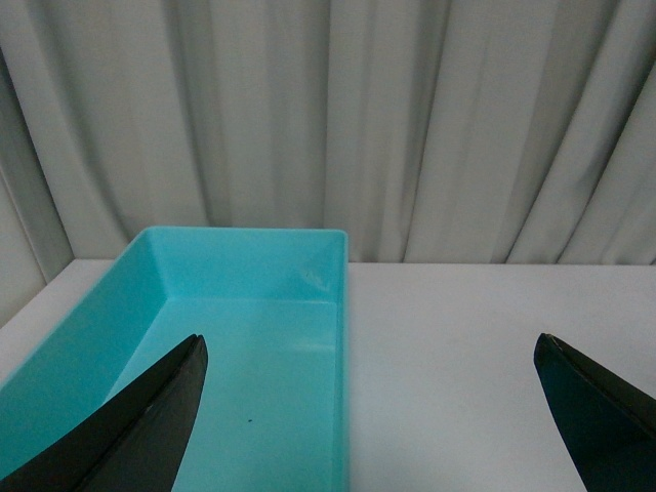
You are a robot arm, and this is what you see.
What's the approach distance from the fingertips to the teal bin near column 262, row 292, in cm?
around 35.1 cm

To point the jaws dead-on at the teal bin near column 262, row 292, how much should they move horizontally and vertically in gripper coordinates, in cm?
left by 9.1 cm, then down by 23.8 cm

